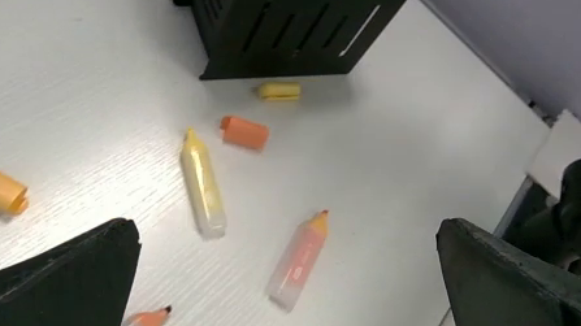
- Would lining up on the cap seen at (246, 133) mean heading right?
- no
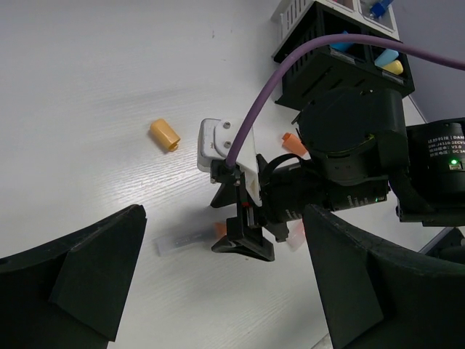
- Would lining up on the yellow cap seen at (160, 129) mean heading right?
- no
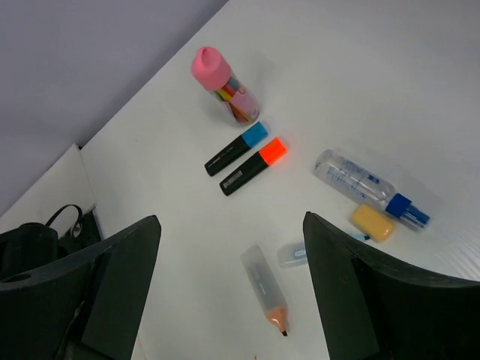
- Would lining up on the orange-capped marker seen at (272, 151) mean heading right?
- yes
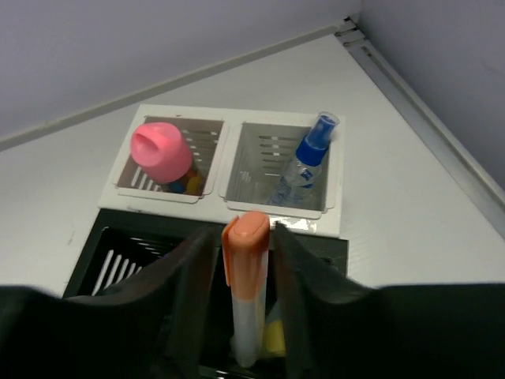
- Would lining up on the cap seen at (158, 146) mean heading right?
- no
